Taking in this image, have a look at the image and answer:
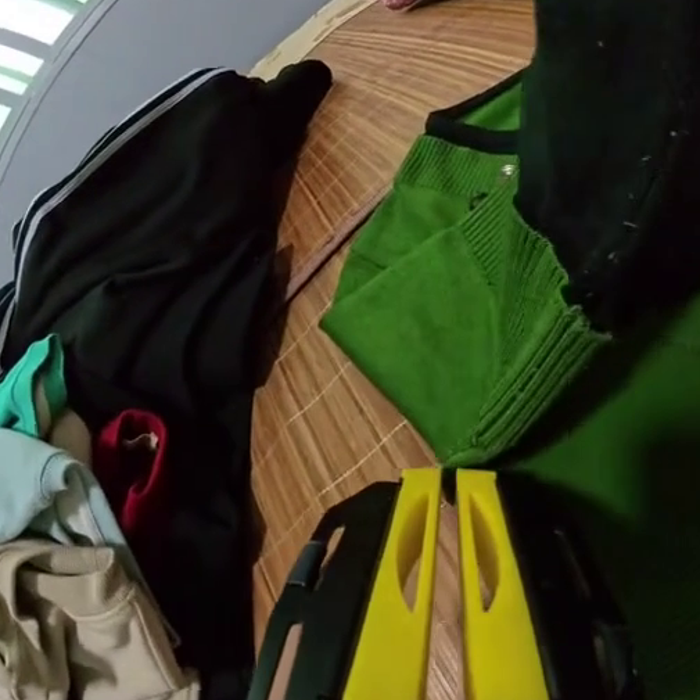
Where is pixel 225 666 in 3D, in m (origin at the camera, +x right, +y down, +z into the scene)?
(-0.120, 0.244, 0.246)

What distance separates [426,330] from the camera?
0.226 metres

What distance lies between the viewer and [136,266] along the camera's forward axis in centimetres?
33.9

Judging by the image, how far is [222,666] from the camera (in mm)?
246

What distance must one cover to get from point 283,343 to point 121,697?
1.076 feet

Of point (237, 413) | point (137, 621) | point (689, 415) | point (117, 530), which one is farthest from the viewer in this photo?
point (237, 413)

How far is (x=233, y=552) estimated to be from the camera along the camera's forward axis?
0.263 m

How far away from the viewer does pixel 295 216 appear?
1.308ft

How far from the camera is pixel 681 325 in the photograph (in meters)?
0.142

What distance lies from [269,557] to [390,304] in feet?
0.673

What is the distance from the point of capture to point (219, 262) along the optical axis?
0.354 m

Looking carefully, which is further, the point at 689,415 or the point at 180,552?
the point at 180,552

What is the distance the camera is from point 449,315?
0.715ft

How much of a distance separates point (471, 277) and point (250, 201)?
0.266 metres

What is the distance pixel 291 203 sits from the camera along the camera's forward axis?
42.1 centimetres

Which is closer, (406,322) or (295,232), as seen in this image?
(406,322)

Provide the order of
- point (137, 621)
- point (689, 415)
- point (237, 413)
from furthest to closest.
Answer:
1. point (237, 413)
2. point (137, 621)
3. point (689, 415)

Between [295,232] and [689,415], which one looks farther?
[295,232]

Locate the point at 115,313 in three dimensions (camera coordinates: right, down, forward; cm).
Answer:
(-19.8, -4.3, 31.6)

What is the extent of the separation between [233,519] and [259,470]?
0.046 m

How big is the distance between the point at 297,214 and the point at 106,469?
28.5cm

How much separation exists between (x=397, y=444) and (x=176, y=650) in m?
0.242

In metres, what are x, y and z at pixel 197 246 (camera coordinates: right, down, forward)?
(-0.138, -0.099, 0.355)
